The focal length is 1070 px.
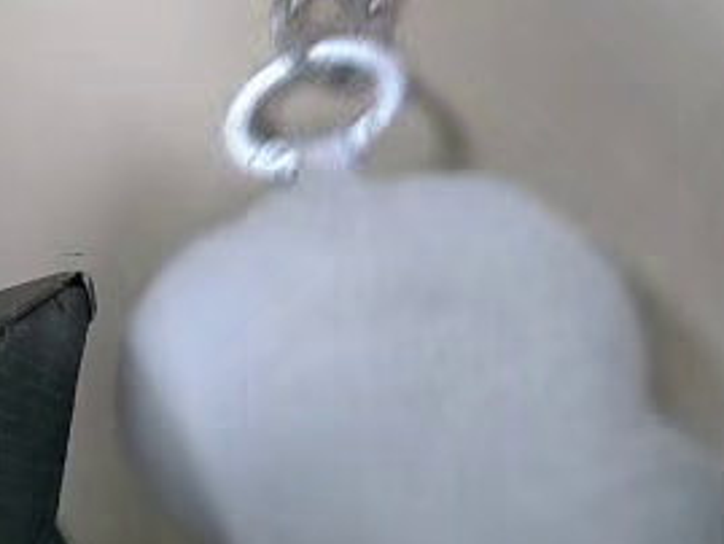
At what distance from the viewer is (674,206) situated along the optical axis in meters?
0.13

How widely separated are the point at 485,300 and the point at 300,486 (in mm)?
23

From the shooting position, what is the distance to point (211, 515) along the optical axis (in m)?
0.09

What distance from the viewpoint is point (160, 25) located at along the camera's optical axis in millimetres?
135

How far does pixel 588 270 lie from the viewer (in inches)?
4.13

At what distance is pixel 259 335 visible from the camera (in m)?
0.10

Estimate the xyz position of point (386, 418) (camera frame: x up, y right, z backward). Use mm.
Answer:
(-12, 2, -92)

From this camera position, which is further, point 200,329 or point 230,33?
point 230,33

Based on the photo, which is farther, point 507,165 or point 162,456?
point 507,165

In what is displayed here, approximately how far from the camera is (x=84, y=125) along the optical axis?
0.442ft

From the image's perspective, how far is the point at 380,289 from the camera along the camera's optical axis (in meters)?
0.10

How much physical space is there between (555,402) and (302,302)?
0.080 ft

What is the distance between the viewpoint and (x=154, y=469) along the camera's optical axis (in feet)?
0.33

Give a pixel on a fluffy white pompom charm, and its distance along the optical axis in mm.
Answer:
[442, 483], 90 mm

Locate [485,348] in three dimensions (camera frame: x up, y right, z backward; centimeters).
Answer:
(-0.7, 1.1, -9.5)

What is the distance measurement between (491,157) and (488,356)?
0.146 ft

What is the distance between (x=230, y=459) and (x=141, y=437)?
0.053 ft

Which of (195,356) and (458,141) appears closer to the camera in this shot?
(195,356)
